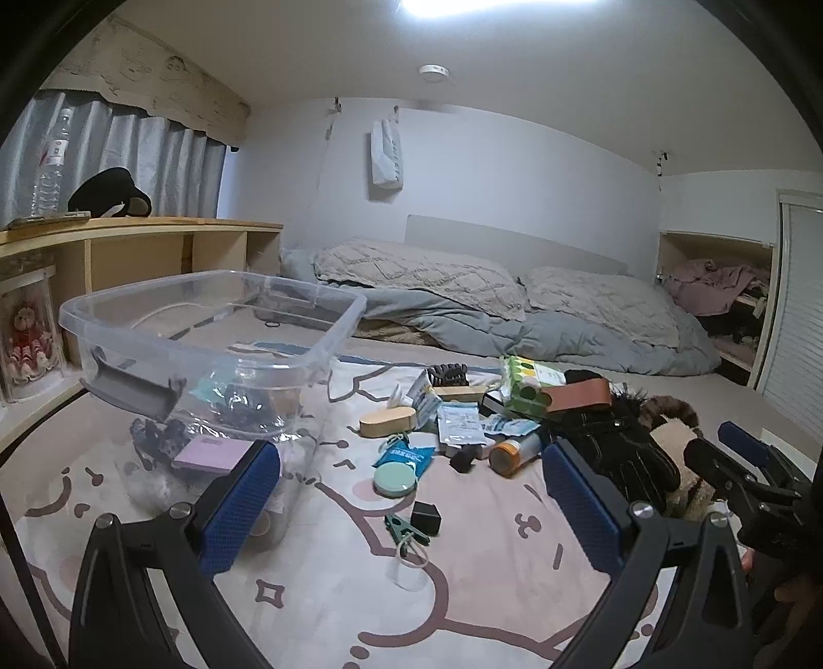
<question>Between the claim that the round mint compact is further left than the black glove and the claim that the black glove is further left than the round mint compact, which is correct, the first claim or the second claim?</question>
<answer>the first claim</answer>
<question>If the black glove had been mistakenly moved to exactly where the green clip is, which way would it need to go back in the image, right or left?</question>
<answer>right</answer>
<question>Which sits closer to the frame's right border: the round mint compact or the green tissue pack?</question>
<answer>the green tissue pack</answer>
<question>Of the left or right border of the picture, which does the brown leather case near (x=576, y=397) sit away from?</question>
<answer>left</answer>
